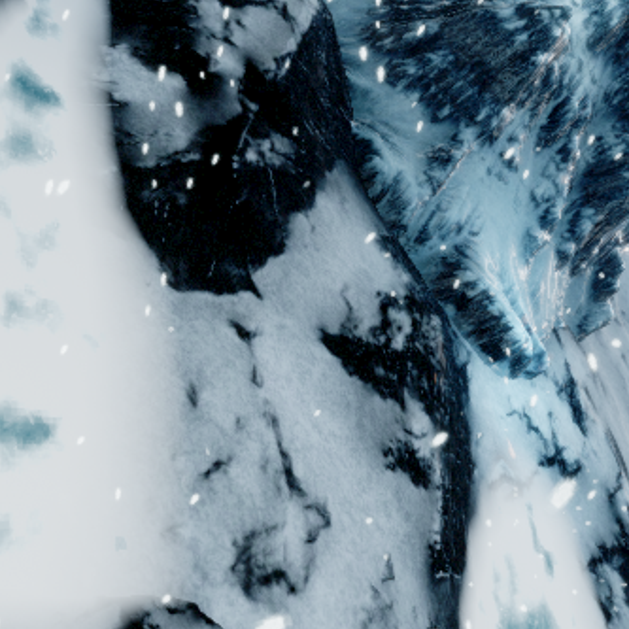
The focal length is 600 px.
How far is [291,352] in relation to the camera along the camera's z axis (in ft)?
20.6

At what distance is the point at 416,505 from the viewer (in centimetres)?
689

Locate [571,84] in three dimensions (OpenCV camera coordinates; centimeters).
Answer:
(503, -461, 1189)

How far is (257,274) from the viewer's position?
244 inches

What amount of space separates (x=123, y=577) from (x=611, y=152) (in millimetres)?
12396

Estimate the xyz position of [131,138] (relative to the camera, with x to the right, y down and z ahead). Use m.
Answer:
(-1.84, -1.77, 5.74)

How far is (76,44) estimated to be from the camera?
5.89 metres

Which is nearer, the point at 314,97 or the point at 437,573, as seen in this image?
the point at 437,573

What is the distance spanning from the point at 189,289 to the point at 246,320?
0.65m

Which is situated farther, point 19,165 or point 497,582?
point 497,582

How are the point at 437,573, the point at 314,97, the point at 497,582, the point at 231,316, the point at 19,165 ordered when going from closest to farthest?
the point at 19,165 → the point at 231,316 → the point at 437,573 → the point at 314,97 → the point at 497,582

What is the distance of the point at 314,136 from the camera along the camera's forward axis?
7.56 meters

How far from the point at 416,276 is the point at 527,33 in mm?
4830

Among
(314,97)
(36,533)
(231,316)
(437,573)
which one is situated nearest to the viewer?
(36,533)

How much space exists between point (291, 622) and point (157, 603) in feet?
3.84

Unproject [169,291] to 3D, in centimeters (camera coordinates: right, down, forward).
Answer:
(-137, -24, 557)

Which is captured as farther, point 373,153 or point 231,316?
point 373,153

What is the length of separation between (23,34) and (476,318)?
7589 millimetres

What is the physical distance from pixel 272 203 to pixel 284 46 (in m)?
2.14

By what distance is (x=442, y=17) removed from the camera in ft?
33.5

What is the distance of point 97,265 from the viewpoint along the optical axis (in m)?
5.25

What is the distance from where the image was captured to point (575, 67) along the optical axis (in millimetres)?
11889

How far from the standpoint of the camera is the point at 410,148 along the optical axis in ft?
32.4
